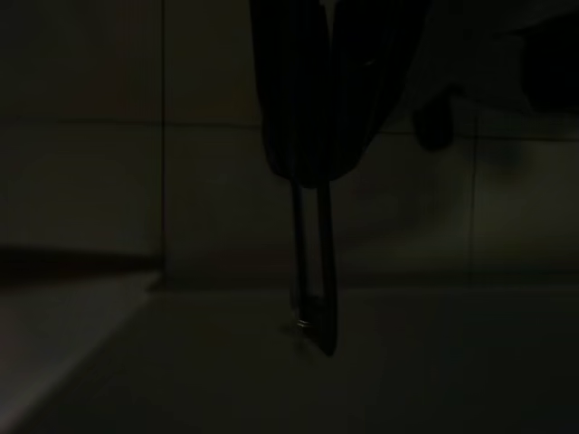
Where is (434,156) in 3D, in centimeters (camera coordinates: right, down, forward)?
(25.0, -9.6, 63.3)

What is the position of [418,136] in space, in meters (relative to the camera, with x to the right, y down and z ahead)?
(0.220, -0.130, 0.627)

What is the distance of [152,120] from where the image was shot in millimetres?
596

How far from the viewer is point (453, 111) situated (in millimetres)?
623

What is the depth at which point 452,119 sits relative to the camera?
0.625m

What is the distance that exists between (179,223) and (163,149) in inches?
4.85

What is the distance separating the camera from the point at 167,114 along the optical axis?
595 millimetres

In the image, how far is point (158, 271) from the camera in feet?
1.885

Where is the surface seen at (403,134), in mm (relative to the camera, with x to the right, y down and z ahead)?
(195, -134, 626)

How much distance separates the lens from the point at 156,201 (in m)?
0.600

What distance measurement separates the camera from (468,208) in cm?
65.5

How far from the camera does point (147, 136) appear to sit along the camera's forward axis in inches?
23.51

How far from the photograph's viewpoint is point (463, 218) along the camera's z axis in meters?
0.656
